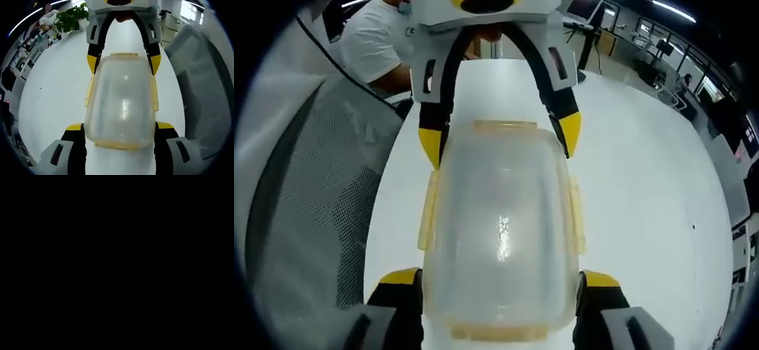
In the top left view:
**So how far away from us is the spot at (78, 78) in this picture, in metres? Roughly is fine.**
around 0.24 m

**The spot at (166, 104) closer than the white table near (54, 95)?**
yes

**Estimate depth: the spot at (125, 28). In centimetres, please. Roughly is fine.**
around 39 cm

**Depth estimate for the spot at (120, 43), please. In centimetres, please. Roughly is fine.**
around 30 cm

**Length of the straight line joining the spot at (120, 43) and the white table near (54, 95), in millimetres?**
around 351 mm

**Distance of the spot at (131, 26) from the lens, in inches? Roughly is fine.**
around 16 in

